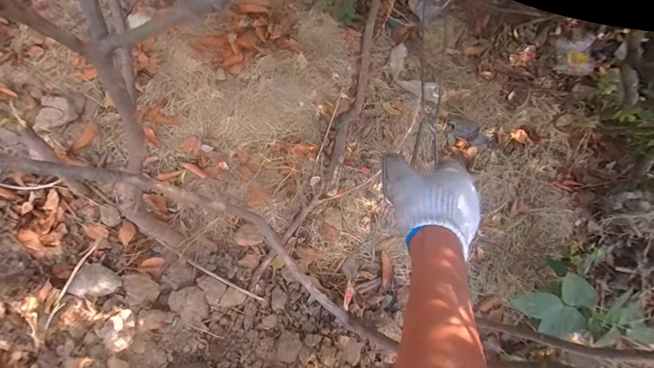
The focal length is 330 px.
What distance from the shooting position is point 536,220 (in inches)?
26.71

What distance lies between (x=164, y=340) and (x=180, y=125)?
43.3cm

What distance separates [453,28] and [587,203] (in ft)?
1.60

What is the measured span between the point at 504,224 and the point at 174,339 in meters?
0.68

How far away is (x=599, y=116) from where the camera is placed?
668mm

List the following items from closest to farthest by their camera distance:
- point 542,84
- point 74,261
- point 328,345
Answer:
point 328,345 < point 74,261 < point 542,84

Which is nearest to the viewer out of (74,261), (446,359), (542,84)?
(446,359)

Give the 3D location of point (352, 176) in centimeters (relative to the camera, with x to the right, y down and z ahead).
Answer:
(5.4, -1.6, 71.0)

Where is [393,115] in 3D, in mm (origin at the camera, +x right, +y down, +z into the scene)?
(146, -151, 727)

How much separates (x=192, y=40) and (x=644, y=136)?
38.18 inches

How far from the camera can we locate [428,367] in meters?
0.23

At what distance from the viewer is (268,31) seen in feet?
2.48

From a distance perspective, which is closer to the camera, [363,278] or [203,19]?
[363,278]

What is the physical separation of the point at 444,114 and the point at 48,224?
2.834 feet

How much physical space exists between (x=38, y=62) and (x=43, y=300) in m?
0.51

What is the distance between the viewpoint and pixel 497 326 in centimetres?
54.1

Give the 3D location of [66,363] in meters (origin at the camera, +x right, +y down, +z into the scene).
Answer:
(-0.459, 0.317, 0.581)

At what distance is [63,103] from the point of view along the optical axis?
680 mm

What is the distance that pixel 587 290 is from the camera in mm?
514

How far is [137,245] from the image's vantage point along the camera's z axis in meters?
0.67

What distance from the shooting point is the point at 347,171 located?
71.5cm

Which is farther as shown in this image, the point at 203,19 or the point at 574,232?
the point at 203,19

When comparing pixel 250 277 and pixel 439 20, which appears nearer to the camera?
pixel 250 277
